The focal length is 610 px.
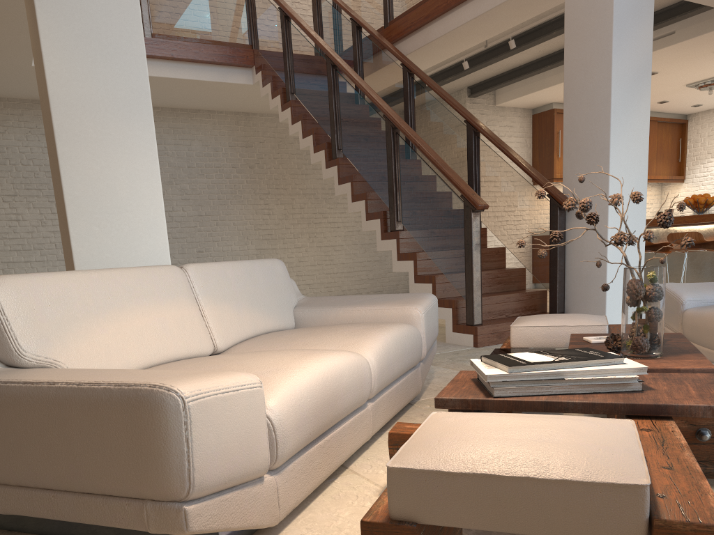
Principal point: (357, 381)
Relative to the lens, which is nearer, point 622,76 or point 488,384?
point 488,384

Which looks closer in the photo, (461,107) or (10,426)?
(10,426)

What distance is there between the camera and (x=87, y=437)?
1.29 metres

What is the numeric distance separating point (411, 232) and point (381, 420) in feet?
10.2

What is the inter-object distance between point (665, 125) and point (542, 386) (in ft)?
37.1

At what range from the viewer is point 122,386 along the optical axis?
1257 mm

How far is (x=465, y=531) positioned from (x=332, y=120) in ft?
17.4

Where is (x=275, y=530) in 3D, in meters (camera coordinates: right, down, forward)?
(-0.23, 0.43, 1.72)

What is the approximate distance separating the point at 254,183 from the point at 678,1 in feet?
18.7

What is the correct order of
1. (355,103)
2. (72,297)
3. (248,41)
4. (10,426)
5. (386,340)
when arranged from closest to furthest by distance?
(10,426), (72,297), (386,340), (355,103), (248,41)

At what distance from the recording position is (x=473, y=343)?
463 centimetres

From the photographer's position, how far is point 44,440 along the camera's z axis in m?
1.34

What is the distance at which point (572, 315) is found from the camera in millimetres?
2734

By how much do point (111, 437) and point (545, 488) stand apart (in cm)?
87

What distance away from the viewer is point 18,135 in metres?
7.56

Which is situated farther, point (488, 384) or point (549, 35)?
point (549, 35)

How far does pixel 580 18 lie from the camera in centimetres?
454

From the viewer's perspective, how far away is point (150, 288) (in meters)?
2.23

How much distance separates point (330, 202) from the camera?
9.79m

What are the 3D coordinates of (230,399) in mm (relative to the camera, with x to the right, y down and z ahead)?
(-287, 43, 1377)

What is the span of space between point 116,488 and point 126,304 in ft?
3.22

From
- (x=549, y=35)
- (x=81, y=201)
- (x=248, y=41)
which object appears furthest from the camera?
(x=248, y=41)

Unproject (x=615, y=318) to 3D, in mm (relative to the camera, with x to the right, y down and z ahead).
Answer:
(2041, -496, 4803)
